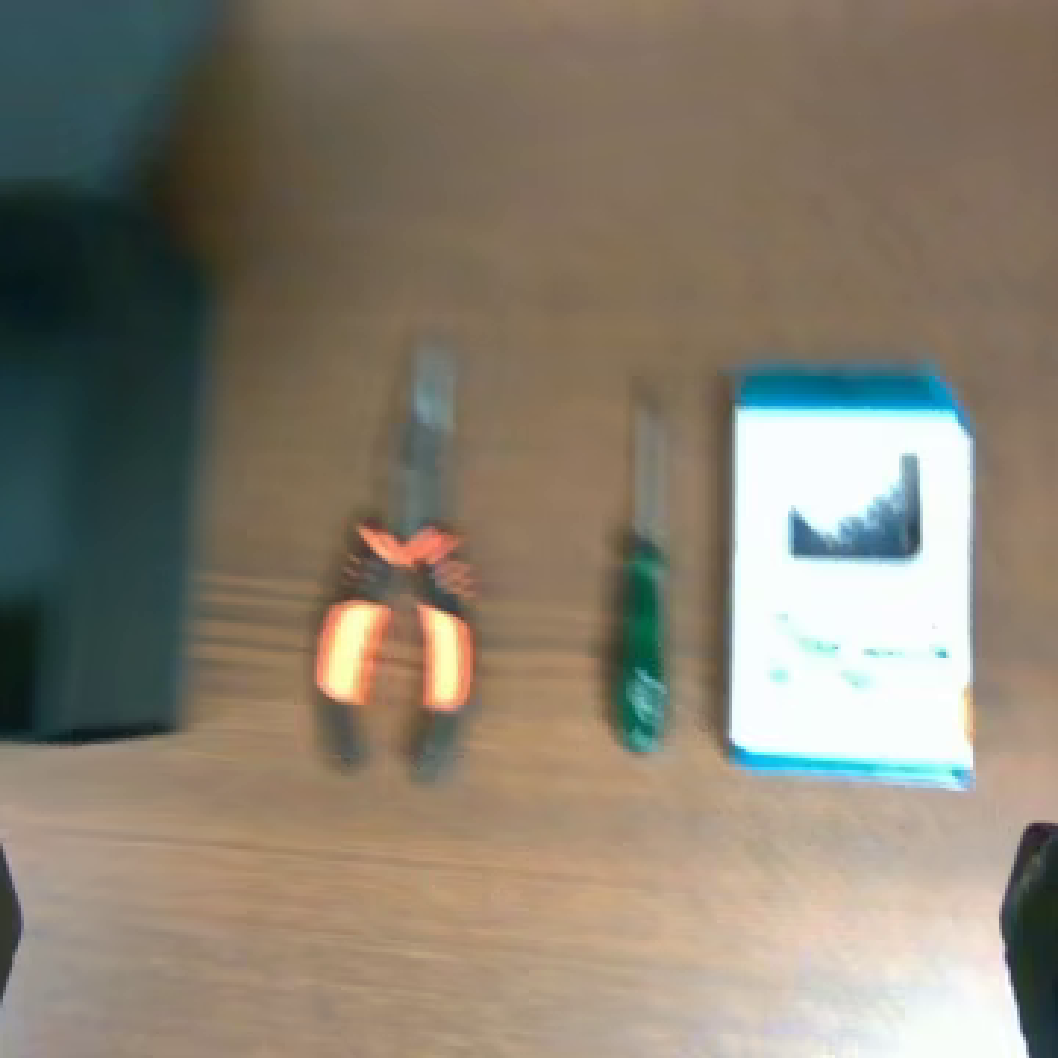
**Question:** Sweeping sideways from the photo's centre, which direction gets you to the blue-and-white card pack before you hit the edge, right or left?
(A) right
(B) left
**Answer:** (A)

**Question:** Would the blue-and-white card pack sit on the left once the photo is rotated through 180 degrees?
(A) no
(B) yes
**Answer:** (B)

